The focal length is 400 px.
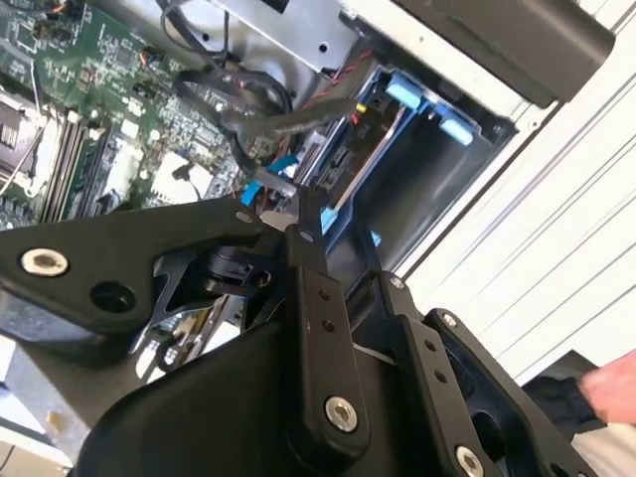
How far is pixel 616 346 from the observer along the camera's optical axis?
1.712 ft

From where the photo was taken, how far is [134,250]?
0.08m

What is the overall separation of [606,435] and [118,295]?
2.532 ft

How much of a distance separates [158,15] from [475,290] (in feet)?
1.24

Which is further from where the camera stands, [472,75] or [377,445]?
[472,75]

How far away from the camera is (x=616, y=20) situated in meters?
0.28

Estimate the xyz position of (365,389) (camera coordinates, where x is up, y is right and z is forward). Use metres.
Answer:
(-0.032, 0.010, 0.082)

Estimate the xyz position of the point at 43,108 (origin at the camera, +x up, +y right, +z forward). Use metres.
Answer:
(0.111, -0.238, 0.338)

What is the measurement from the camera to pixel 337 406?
67mm

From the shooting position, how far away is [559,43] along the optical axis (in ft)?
0.50

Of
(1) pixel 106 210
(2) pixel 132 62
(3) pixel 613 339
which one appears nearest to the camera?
(2) pixel 132 62

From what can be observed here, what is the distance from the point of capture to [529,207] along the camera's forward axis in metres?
0.35

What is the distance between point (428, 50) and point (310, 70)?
17.2 cm

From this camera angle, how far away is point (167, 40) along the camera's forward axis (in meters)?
0.31

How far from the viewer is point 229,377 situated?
7.1cm

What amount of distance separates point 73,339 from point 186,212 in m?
0.04

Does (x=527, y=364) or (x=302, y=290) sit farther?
(x=527, y=364)
